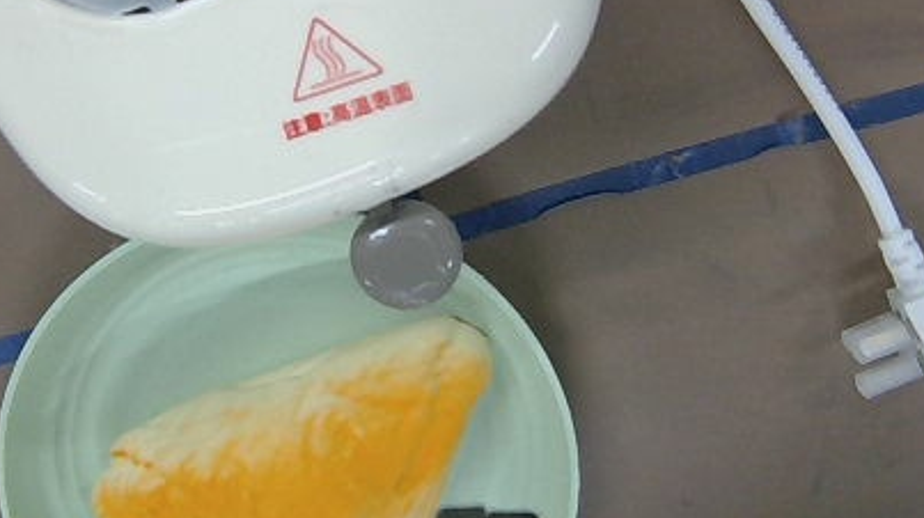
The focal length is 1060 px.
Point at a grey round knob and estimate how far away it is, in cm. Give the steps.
Location: (406, 250)
Opposite edges: (351, 255), (462, 255)
Span in the image = 462 - 351 = 111 px
Real span ≈ 2.4 cm
Distance = focal length × real span / span in the image = 1060 × 2.4 / 111 = 22.9 cm
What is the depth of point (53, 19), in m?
0.196
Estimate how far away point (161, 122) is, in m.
0.200
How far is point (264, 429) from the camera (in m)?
0.338
